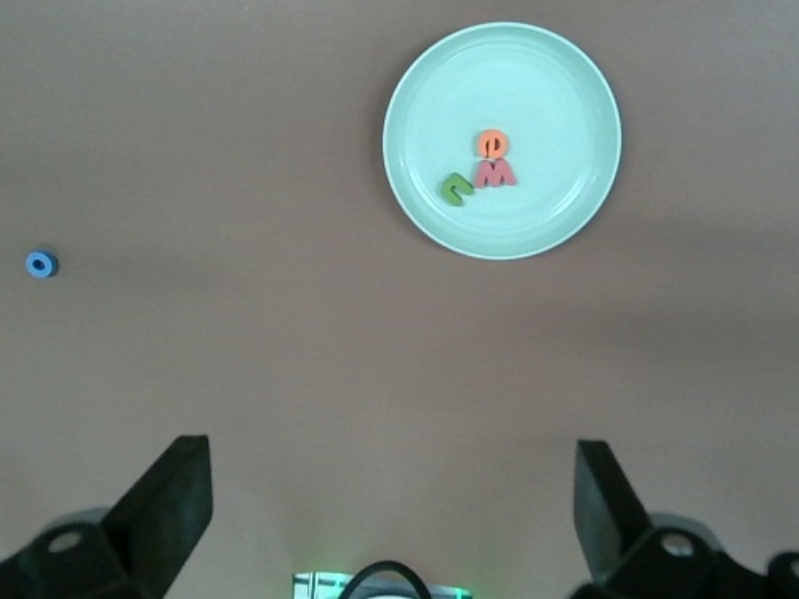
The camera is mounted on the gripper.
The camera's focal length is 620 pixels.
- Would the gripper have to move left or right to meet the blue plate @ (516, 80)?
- right
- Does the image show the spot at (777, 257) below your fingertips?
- no
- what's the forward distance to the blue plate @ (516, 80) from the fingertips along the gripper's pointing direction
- 37.8 cm
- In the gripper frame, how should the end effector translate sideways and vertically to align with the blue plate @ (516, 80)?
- right 7.9 cm / up 14.1 cm
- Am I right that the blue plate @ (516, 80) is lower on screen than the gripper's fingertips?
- no
